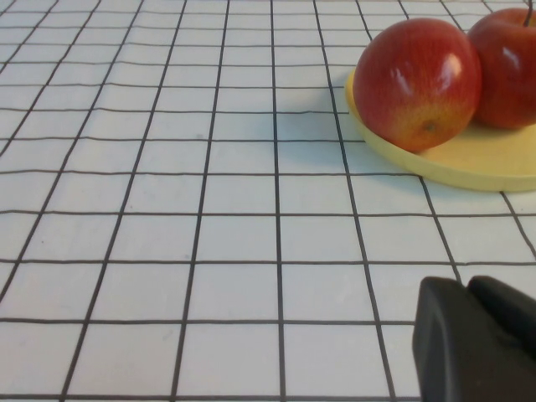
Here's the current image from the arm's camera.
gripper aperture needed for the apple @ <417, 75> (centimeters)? About 7.9 centimeters.
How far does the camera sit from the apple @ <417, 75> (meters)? About 0.307 meters.
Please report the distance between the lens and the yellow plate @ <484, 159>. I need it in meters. About 0.347 meters.
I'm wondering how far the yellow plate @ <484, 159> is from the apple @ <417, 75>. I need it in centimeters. About 8.5 centimeters.
